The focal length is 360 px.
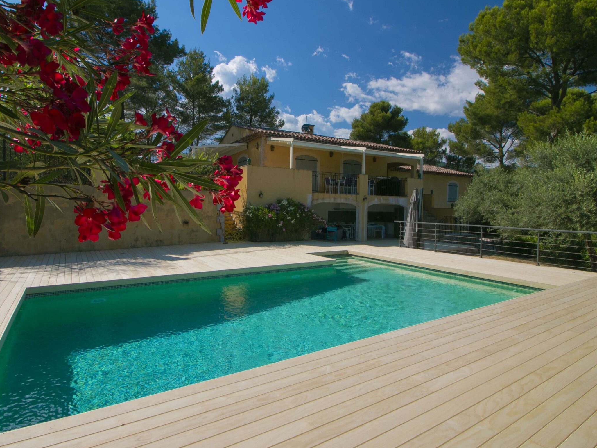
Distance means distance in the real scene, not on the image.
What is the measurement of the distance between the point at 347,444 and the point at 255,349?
130 inches

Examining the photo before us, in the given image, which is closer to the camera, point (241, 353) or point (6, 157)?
point (241, 353)

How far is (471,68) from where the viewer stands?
18.8 metres

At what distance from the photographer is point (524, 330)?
424cm

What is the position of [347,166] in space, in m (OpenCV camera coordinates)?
(2.65, -3.22, 19.92)

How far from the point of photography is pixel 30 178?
3.93 ft

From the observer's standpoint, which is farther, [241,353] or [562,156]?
[562,156]

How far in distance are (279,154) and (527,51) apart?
472 inches

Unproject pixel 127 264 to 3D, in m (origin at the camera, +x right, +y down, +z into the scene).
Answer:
(-4.29, 1.02, 8.73)

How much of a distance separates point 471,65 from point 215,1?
20615 millimetres

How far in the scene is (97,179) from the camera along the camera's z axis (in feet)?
3.99

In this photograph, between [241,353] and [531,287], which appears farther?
[531,287]

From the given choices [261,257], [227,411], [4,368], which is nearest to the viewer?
[227,411]

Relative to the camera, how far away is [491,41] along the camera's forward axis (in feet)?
55.7

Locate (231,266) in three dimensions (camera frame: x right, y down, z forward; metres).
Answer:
(-1.69, 1.05, 8.81)

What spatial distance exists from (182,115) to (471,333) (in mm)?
23698

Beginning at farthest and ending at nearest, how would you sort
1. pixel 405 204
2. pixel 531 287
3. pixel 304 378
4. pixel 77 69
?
pixel 405 204, pixel 531 287, pixel 304 378, pixel 77 69

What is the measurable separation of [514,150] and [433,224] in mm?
13508

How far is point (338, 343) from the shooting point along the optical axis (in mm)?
5458

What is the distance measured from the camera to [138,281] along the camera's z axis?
7.34 m

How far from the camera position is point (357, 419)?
7.56 feet

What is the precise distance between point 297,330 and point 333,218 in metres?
13.7

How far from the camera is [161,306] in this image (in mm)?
6761
